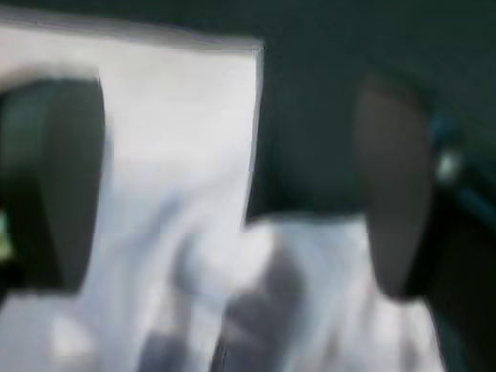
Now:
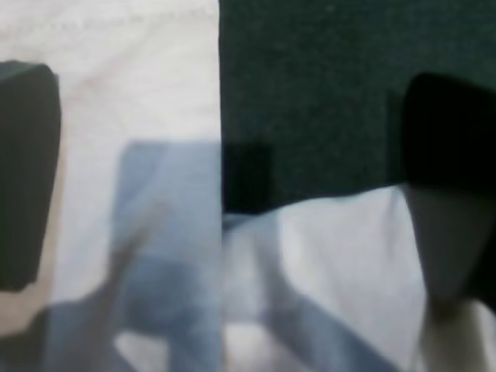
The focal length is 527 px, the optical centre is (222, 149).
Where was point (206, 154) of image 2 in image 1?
[224, 183]
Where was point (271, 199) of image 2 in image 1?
[258, 216]
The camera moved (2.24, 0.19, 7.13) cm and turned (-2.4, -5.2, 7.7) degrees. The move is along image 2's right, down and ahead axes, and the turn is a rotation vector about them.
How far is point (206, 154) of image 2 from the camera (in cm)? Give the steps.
Same point in image 1: (224, 183)
Lens distortion: small
Corrected for the turn = (224, 183) rotated by (2.4, 5.2, -7.7) degrees = (275, 157)
Disparity in x = 275 − 206 = 69 px
Pixels from centre = 275 − 222 = 53 px
Depth = (focal length × move right − pixels from centre × move ahead) / disparity = (527 × 2.24 − 53 × 7.13) / 69 = (1180.48 − 377.89) / 69 = 802.59 / 69 = 11.6 cm
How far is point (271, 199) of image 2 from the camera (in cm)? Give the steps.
Same point in image 1: (258, 216)
Lens distortion: small
Corrected for the turn = (258, 216) rotated by (2.4, 5.2, -7.7) degrees = (313, 186)
Disparity in x = 313 − 271 = 42 px
Pixels from centre = 313 − 222 = 91 px
Depth = (focal length × move right − pixels from centre × move ahead) / disparity = (527 × 2.24 − 91 × 7.13) / 42 = (1180.48 − 648.83) / 42 = 531.65 / 42 = 12.7 cm
